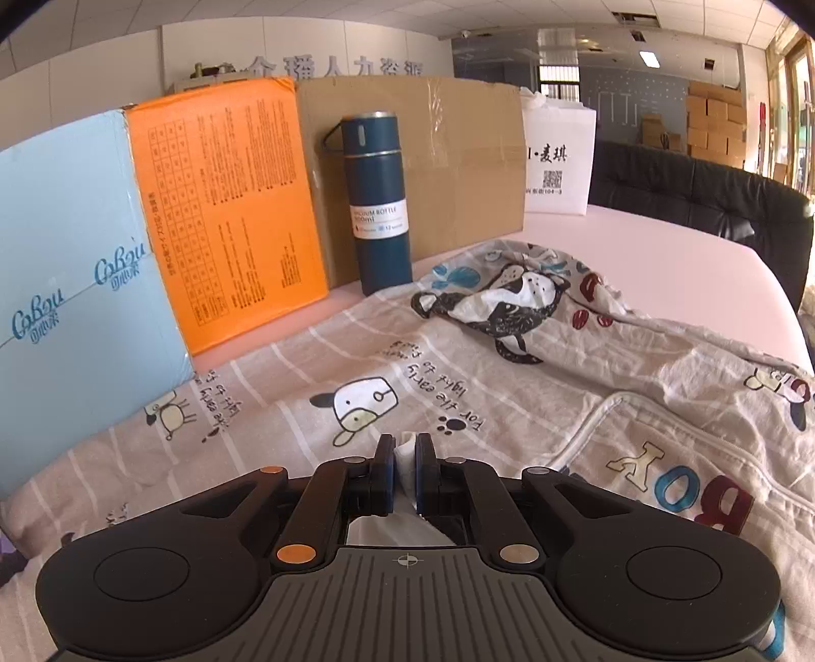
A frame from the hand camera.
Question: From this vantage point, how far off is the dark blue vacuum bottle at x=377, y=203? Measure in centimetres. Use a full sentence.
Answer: The depth of the dark blue vacuum bottle at x=377, y=203 is 38.8 cm.

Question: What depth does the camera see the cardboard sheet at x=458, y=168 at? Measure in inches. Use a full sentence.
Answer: The estimated depth of the cardboard sheet at x=458, y=168 from the camera is 20.5 in.

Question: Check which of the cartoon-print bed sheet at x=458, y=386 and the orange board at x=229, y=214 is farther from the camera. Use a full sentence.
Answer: Ranking the cartoon-print bed sheet at x=458, y=386 and the orange board at x=229, y=214 by depth, the farther comes out as the orange board.

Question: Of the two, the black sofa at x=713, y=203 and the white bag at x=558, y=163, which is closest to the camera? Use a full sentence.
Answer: Of the black sofa at x=713, y=203 and the white bag at x=558, y=163, the camera is closer to the white bag.

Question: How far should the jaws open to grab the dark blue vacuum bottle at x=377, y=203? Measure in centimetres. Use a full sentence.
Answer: The span of the dark blue vacuum bottle at x=377, y=203 from edge to edge is 6.2 cm.

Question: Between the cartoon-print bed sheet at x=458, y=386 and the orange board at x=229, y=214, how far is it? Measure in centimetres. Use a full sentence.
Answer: Taking depth into account, the orange board at x=229, y=214 and the cartoon-print bed sheet at x=458, y=386 are 28.8 cm apart.

